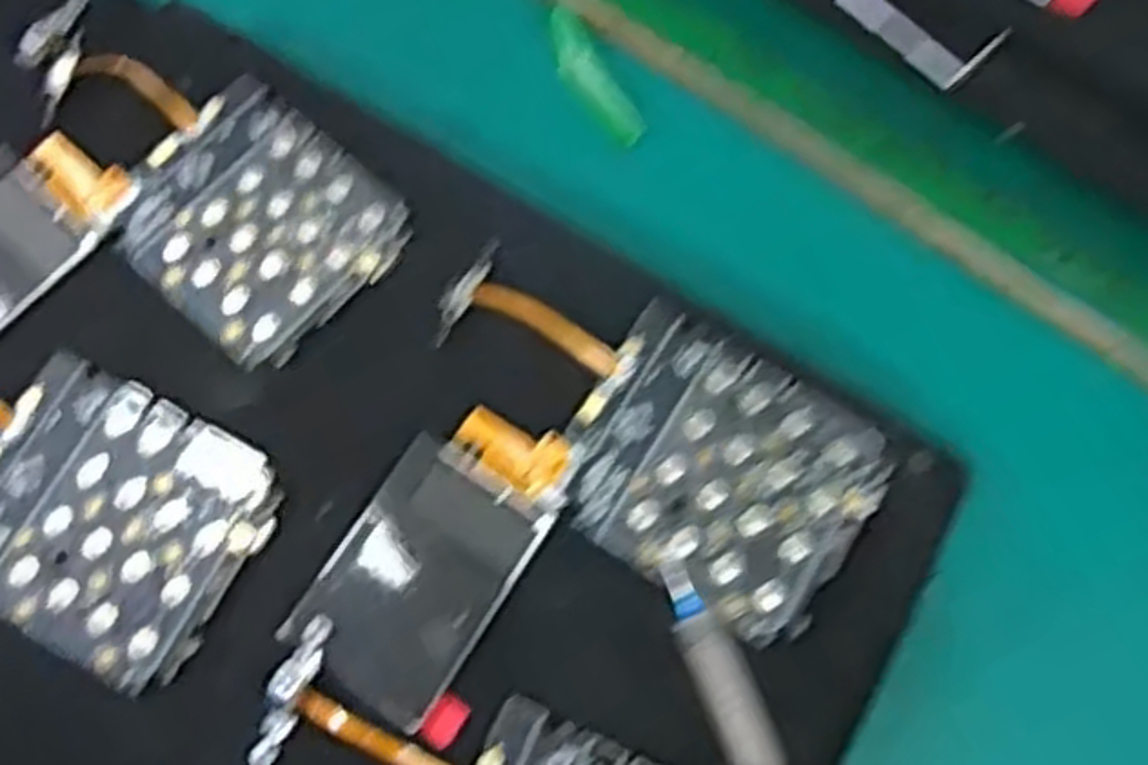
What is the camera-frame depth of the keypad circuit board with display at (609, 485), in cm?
30.0
